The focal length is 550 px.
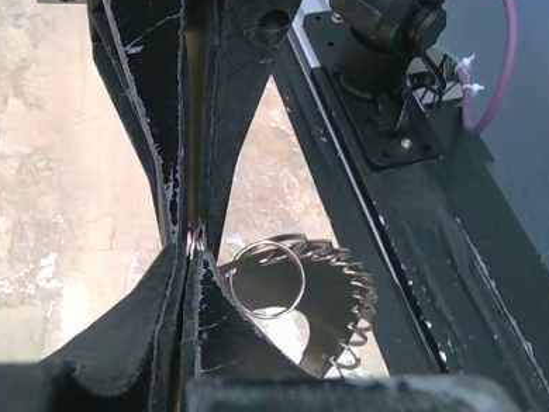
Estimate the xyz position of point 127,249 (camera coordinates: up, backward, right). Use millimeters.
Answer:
(-34, -421, -115)

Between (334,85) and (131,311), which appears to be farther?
(334,85)

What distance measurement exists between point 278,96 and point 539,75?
0.271 metres

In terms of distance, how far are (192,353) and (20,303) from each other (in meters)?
0.355

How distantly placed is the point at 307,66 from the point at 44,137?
26.4 centimetres

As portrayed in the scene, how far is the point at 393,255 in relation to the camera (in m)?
0.451

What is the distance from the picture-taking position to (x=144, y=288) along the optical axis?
4.31 inches

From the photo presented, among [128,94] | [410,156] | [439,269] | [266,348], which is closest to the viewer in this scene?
[266,348]

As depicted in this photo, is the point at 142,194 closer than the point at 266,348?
No

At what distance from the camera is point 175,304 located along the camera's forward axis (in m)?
0.102

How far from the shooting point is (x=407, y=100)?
518 millimetres

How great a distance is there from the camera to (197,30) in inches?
4.98

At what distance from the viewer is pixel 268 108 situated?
0.515 m

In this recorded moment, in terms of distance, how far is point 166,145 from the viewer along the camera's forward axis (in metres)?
0.139

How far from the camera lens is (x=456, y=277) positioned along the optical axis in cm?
44.4

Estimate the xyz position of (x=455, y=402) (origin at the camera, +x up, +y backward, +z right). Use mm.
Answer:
(-12, -35, 11)

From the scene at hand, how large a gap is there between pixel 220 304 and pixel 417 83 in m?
0.468

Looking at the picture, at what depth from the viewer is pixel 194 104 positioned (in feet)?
0.446

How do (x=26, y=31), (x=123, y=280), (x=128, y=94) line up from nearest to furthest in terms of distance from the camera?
(x=128, y=94), (x=123, y=280), (x=26, y=31)

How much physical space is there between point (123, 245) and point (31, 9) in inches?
11.86

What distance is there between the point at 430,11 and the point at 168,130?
34.1 cm

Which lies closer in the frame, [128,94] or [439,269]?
[128,94]

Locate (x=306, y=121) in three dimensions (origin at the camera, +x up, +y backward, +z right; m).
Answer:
(0.079, -0.514, 0.029)
